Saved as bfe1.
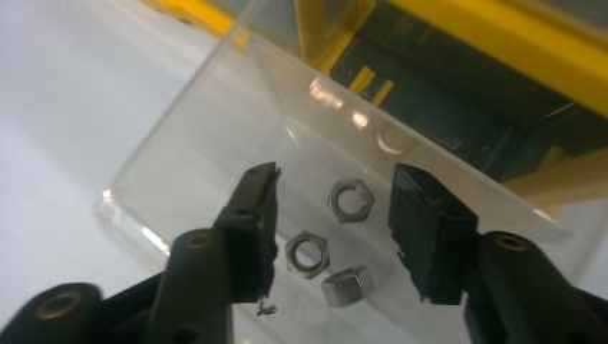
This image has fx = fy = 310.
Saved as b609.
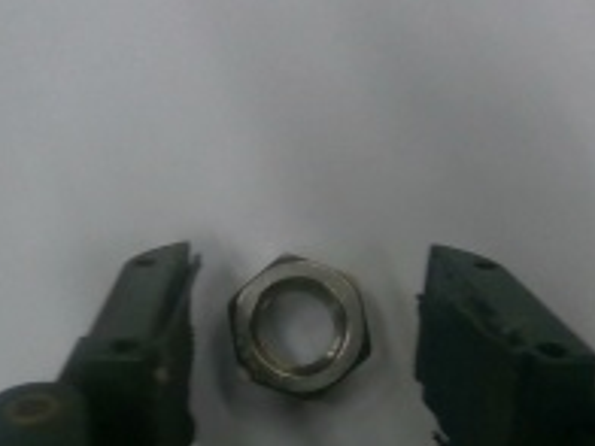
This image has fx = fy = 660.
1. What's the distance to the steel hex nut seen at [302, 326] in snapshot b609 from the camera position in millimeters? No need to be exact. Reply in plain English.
By my estimate, the steel hex nut seen at [302, 326] in snapshot b609 is 115 mm from the camera.
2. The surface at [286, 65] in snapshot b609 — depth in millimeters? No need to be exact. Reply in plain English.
The surface at [286, 65] in snapshot b609 lies at roughly 125 mm from the camera.
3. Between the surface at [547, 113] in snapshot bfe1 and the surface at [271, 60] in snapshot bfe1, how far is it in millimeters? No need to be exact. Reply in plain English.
The surface at [271, 60] in snapshot bfe1 and the surface at [547, 113] in snapshot bfe1 are 127 mm apart.
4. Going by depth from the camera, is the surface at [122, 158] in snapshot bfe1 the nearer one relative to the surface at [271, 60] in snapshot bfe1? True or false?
False
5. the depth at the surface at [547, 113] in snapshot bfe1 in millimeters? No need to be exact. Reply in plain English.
The surface at [547, 113] in snapshot bfe1 appears at a camera distance of 141 mm.
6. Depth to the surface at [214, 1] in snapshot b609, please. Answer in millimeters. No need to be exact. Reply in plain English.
The camera is separated from the surface at [214, 1] in snapshot b609 by 126 mm.
